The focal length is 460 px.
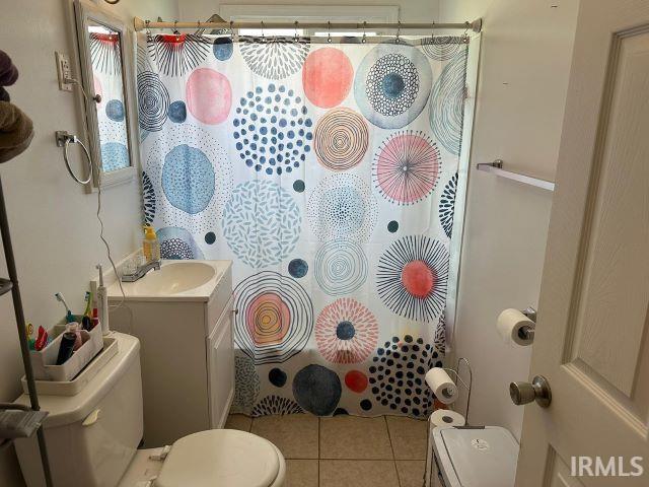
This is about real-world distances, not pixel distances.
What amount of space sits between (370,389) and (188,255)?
117 cm

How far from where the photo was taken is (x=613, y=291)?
29.8 inches

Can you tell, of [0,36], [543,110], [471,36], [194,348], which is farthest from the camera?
[471,36]

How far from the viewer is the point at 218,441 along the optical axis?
1.49m

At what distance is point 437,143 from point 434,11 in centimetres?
97

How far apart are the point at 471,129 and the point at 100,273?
1.65m

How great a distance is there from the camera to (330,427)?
2346 mm

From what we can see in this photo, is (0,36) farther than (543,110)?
No

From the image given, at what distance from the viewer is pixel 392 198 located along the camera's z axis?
219cm

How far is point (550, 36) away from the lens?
1.40 m

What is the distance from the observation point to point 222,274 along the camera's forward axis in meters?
1.95

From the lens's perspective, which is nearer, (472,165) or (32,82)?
(32,82)

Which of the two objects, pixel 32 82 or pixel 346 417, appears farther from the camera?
pixel 346 417

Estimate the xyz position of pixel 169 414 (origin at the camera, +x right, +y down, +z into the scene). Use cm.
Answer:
(-61, 68, 183)

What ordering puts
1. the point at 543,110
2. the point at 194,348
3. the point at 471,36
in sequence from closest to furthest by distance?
the point at 543,110 → the point at 194,348 → the point at 471,36

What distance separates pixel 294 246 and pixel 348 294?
37cm

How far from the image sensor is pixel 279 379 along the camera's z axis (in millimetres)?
2402

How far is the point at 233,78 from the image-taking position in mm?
2090

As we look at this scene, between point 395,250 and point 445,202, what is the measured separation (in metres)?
0.33

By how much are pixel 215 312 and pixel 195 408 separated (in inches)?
15.0

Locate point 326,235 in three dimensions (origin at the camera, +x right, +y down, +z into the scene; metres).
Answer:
(0.01, -0.04, 2.24)

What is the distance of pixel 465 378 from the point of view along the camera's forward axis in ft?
7.10

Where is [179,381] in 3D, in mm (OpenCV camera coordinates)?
(-561, 538, 1784)
